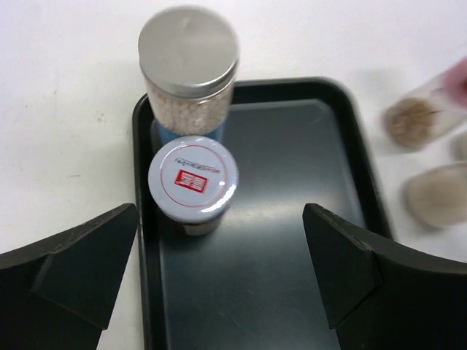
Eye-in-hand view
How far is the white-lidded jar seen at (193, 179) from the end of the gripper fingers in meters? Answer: It's 0.052 m.
